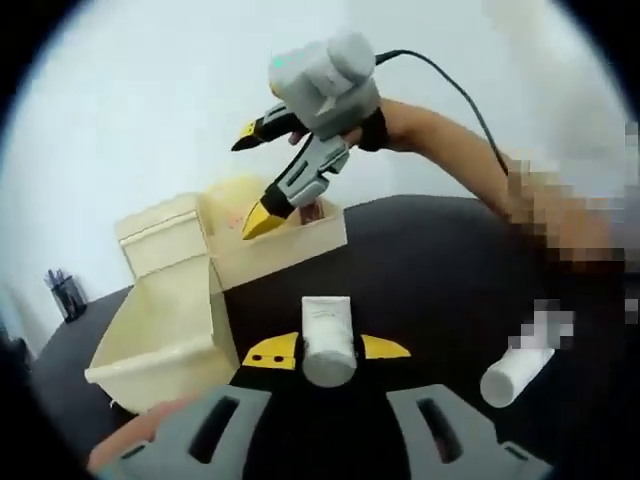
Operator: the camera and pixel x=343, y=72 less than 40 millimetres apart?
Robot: No
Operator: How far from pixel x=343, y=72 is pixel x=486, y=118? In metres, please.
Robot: 0.506
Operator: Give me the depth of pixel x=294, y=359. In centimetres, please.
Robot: 8.2
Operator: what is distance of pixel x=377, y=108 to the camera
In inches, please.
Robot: 5.7
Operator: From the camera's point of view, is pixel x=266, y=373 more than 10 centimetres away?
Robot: No
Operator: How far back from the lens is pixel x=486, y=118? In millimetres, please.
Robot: 343
